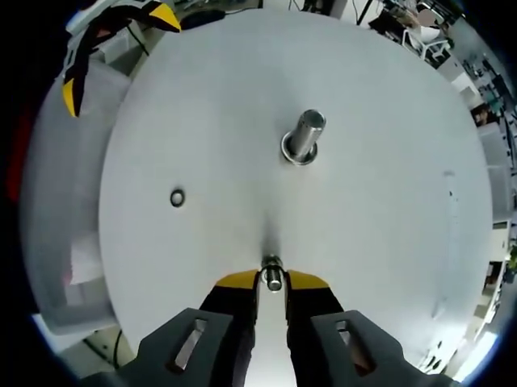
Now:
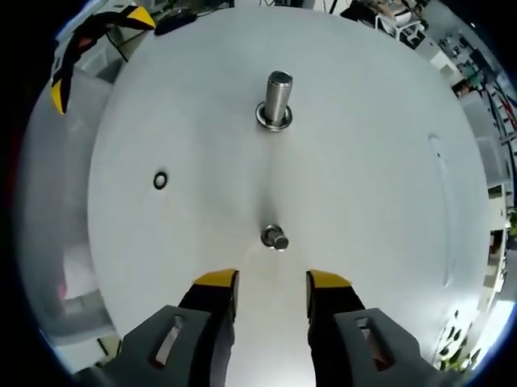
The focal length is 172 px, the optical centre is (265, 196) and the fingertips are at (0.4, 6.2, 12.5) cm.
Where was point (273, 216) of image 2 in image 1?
[280, 247]
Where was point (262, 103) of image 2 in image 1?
[288, 134]
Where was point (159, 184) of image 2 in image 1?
[176, 202]
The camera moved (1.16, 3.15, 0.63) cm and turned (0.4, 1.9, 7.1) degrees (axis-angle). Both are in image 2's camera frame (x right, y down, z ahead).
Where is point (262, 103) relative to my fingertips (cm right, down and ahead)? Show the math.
Match in image 1: (288, 134)
Lens distortion: too large to triangulate
Depth: about 15.6 cm
Right of the camera: about -0.3 cm
Down from the camera: about -9.5 cm
From the fingertips = (right, down, depth) - fingertips = (-0.3, -9.5, 15.6) - (0.4, 6.2, 12.5) = (-0.7, -15.7, 3.1) cm
Between the fingers? no
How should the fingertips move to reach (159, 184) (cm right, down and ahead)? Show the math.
Match in image 1: (176, 202)
Lens distortion: too large to triangulate
Depth: about 15.5 cm
Right of the camera: about -11.0 cm
Down from the camera: about -1.3 cm
From the fingertips = (right, down, depth) - fingertips = (-11.0, -1.3, 15.5) - (0.4, 6.2, 12.5) = (-11.4, -7.5, 3.0) cm
Between the fingers? no
